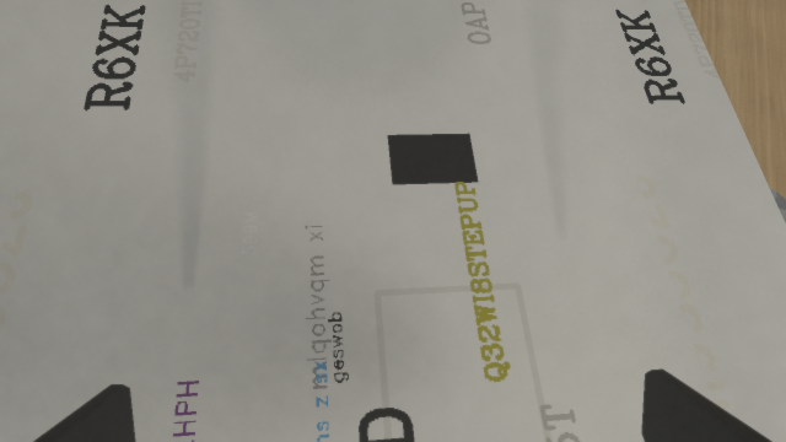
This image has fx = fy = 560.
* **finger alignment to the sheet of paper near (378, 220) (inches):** left: 0.1 and up: 1.0
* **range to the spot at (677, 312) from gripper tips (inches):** 3.4
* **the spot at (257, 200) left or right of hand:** left
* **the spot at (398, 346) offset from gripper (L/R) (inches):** right: 0.1
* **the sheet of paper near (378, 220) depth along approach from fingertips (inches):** 2.1
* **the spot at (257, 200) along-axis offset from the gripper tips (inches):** 2.2
